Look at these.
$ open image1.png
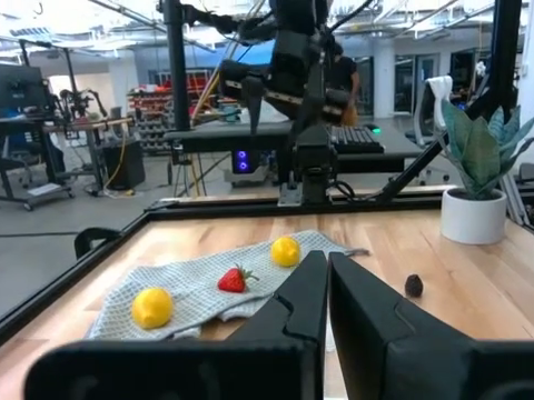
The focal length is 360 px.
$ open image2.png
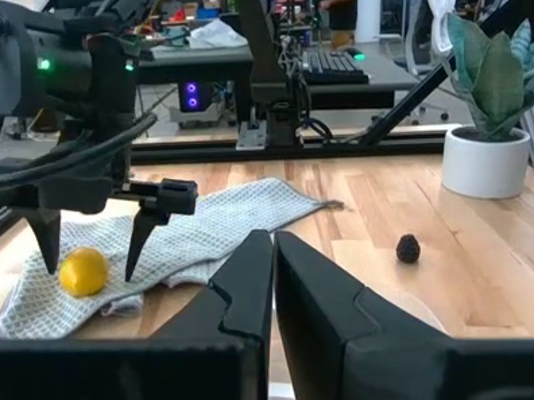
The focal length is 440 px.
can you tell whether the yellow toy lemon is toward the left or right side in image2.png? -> left
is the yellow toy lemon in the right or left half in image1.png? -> left
